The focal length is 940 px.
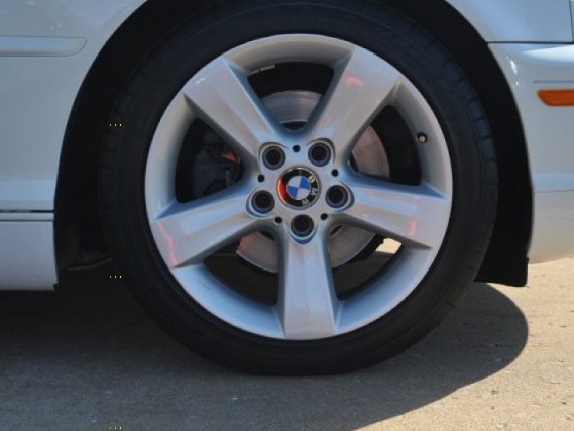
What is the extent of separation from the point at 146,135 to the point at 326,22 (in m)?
0.54

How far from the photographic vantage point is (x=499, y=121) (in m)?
2.51

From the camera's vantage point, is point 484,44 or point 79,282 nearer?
point 484,44

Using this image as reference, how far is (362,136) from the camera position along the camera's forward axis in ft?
8.84

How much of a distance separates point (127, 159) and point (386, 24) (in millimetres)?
749

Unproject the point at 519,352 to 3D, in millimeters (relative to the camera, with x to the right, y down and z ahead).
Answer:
(684, 405, 2748)

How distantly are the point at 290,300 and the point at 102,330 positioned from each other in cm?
79

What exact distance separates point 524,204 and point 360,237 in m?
0.48

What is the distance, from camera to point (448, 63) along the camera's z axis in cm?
241

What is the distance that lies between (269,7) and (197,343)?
894 millimetres

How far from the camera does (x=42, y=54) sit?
2349mm

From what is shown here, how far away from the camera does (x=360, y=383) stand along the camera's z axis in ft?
8.14

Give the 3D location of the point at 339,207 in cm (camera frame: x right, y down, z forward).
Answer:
(14, -2, 245)

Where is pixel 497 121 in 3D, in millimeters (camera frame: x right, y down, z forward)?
(566, -252, 2508)

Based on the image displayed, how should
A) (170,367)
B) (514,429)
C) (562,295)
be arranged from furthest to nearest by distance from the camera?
(562,295), (170,367), (514,429)

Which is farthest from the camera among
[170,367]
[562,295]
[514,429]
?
[562,295]

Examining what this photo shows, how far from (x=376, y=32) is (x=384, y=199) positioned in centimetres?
43

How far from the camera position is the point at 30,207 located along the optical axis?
2.42m

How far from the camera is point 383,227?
2.45 meters

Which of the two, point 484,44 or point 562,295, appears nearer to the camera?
point 484,44

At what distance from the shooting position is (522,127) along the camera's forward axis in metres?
2.40

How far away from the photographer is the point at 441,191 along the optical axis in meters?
2.43
